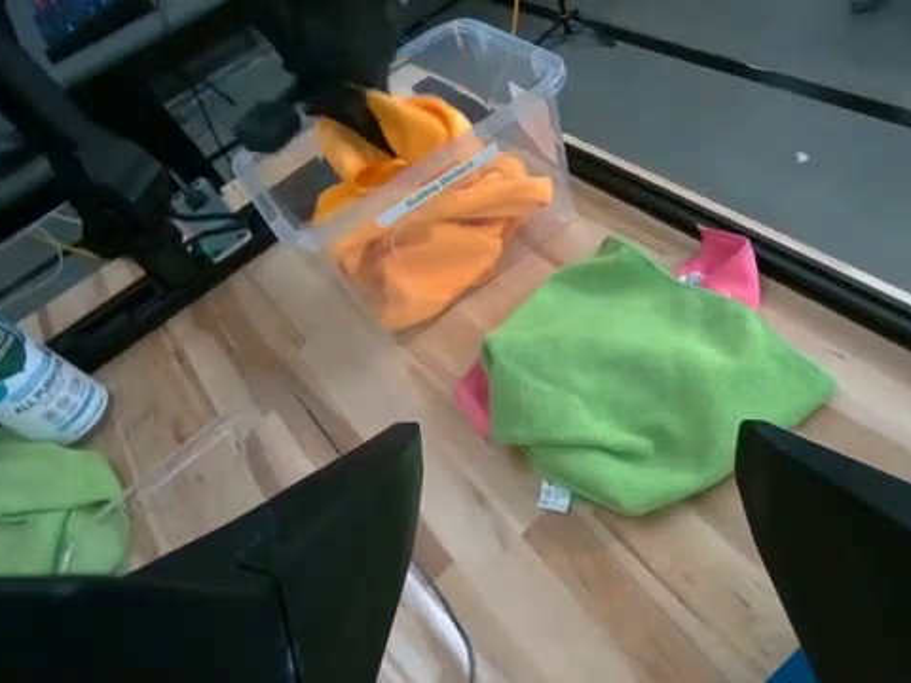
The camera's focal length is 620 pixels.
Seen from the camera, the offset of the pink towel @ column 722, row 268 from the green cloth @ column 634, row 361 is 7.8 centimeters right, 7.0 centimeters up and 5.6 centimeters forward.
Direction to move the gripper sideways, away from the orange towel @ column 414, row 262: right.
